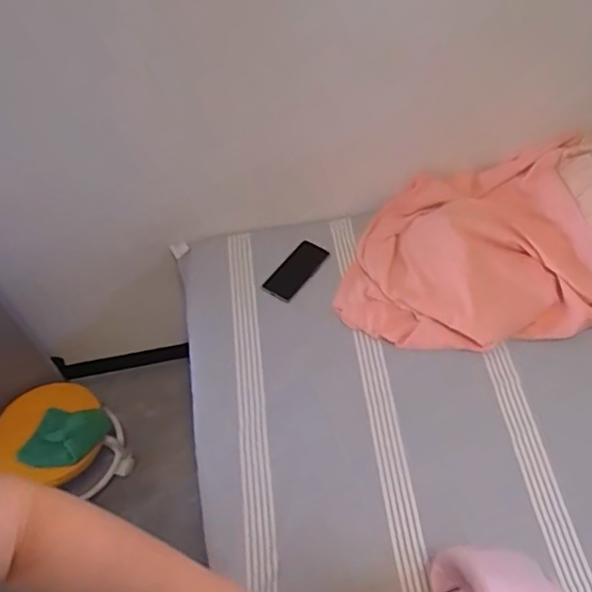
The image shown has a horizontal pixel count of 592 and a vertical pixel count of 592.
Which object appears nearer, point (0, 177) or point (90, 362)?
point (0, 177)

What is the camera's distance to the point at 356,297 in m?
1.159

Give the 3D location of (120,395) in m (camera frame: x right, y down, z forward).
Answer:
(-0.495, 0.279, 1.611)

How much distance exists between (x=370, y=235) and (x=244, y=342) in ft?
1.191

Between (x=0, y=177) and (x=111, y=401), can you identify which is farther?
(x=111, y=401)

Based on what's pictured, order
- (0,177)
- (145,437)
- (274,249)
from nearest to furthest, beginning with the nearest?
(0,177)
(274,249)
(145,437)

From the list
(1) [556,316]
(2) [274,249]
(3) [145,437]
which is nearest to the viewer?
(1) [556,316]

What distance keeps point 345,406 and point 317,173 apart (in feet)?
1.487

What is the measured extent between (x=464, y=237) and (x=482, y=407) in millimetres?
347

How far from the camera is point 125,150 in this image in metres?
0.919

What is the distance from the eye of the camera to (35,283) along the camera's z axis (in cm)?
128.2

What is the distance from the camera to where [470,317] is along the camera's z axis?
1149mm

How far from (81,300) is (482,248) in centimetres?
92.3

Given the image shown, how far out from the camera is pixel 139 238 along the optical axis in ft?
4.012

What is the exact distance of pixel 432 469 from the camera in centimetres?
105.6

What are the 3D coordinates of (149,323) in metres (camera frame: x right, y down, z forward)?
(-0.380, 0.071, 1.488)

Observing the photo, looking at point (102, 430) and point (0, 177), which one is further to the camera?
point (102, 430)

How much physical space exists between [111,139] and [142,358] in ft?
2.693

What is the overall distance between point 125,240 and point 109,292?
0.671 feet

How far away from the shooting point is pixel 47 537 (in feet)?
1.268

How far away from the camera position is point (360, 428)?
1069 mm

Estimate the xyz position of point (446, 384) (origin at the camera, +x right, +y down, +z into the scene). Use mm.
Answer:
(283, 166, 1074)

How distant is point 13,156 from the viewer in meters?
0.924
